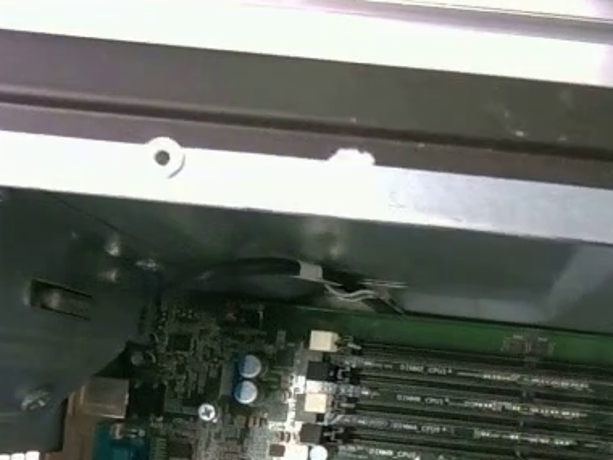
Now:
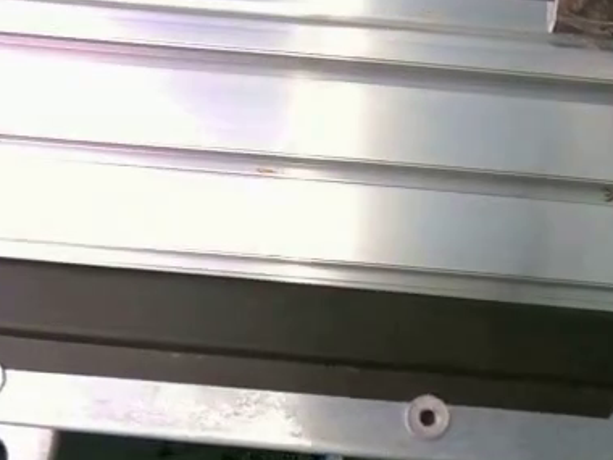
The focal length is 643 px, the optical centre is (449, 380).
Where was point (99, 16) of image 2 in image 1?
out of view
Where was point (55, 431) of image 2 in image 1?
out of view
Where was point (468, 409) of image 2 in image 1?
[200, 151]
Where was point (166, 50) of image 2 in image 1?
out of view
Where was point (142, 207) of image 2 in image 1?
hidden
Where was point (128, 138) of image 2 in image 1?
hidden
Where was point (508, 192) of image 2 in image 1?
hidden
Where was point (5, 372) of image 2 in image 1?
out of view
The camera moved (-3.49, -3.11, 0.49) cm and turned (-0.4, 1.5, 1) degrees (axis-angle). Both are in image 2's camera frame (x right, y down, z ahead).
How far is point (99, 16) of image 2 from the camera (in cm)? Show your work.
Same point in image 1: out of view, so can't triangulate
Depth by eye ≈ 24.3 cm
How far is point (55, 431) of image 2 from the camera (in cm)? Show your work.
Same point in image 1: out of view, so can't triangulate
Depth by eye ≈ 7.3 cm
